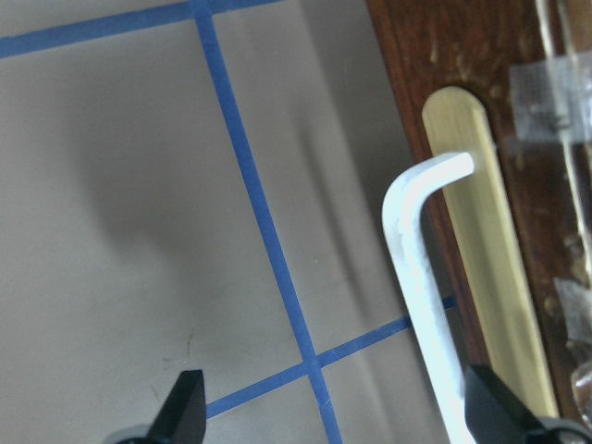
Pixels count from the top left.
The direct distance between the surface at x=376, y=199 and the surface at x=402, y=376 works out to 138 mm.
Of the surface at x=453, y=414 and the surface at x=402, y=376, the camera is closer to the surface at x=453, y=414.
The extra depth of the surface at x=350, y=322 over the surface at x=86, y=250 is 59 mm.
